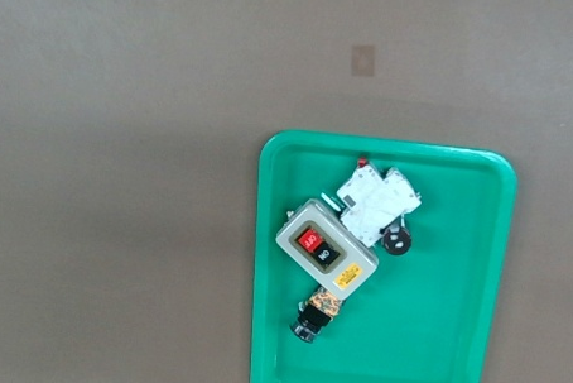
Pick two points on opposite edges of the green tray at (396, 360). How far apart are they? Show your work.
True size ≈ 26.1 cm
Edge pixels: (255, 267), (495, 294)
Apparent size = √((495 - 255)² + (294 - 267)²) = 242 px
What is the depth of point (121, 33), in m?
0.497
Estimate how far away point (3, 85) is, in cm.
51.8
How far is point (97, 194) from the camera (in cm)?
54.7
